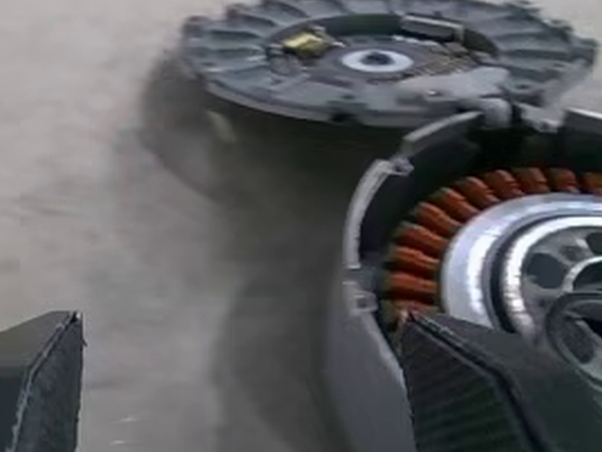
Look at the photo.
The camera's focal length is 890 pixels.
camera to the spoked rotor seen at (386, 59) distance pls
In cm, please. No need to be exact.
Approx. 21 cm
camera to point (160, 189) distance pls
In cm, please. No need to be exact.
Approx. 18 cm
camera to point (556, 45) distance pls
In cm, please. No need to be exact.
Approx. 21 cm
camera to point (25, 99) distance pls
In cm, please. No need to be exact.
Approx. 20 cm
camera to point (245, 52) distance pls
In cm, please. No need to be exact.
Approx. 20 cm
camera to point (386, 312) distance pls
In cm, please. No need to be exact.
Approx. 14 cm
